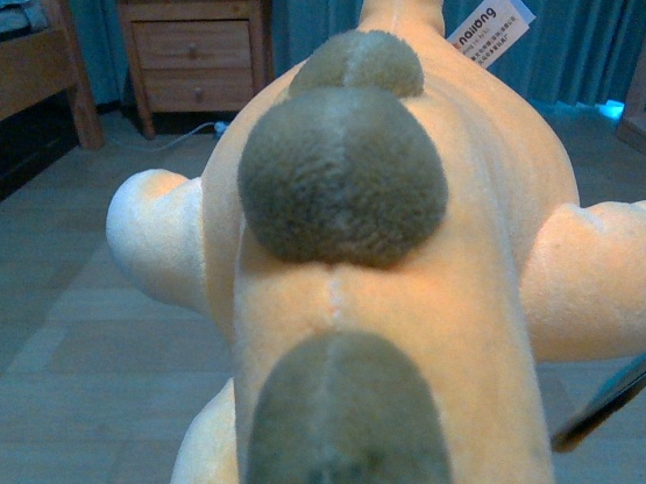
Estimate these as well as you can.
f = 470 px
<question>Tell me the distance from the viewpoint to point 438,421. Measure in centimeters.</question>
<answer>5.7 cm.</answer>
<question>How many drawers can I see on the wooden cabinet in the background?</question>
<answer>Two</answer>
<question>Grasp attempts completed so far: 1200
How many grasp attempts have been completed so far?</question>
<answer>1200 grasp attempts</answer>
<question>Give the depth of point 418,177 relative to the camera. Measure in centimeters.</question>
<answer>6.2 cm.</answer>
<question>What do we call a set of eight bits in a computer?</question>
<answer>A byte</answer>
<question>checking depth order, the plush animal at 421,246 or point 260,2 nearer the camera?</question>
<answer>The plush animal at 421,246.</answer>
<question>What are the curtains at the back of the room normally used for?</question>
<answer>They are used to cover a window and block light or give privacy.</answer>
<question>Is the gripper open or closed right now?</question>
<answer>Can't tell from this view</answer>
